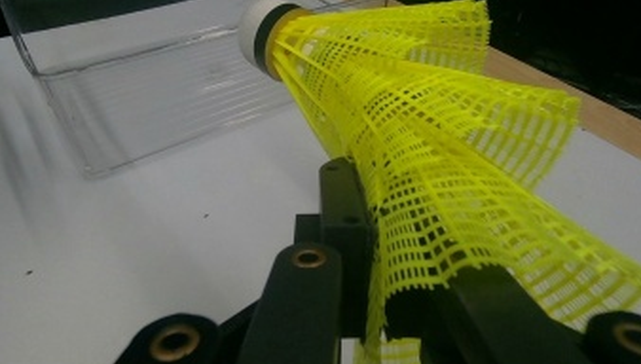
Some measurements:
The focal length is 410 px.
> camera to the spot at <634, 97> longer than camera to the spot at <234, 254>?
yes
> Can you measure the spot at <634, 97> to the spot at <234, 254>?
185.2cm
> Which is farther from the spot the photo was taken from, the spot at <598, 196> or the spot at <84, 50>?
the spot at <84, 50>
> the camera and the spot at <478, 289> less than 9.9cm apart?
yes
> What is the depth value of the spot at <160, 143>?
29.3cm
